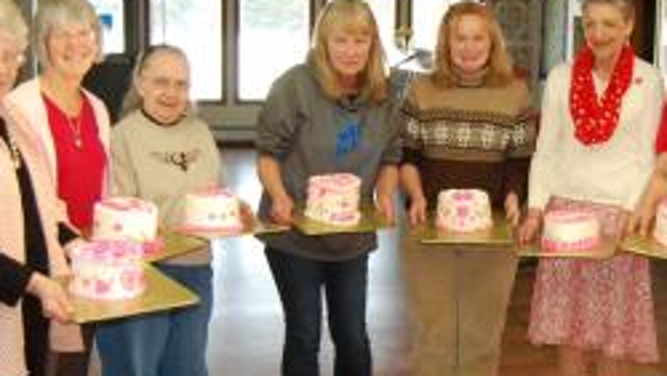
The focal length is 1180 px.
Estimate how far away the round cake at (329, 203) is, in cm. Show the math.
Endpoints: (305, 200), (360, 200)
True size: about 15.5 cm
Apparent size = 360 - 305 = 55 px
Depth = focal length * true size / apparent size = 1180 * 15.5 / 55 = 332.5 cm
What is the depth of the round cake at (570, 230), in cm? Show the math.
Endpoints: (541, 230), (601, 230)
True size: about 16.5 cm
Apparent size = 601 - 541 = 60 px
Depth = focal length * true size / apparent size = 1180 * 16.5 / 60 = 324.5 cm
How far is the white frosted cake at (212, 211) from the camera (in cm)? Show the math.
Endpoints: (181, 211), (242, 211)
True size: about 16.2 cm
Apparent size = 242 - 181 = 61 px
Depth = focal length * true size / apparent size = 1180 * 16.2 / 61 = 313.4 cm
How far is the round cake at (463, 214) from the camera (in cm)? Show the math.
Endpoints: (435, 211), (491, 211)
True size: about 16.0 cm
Apparent size = 491 - 435 = 56 px
Depth = focal length * true size / apparent size = 1180 * 16.0 / 56 = 337.1 cm
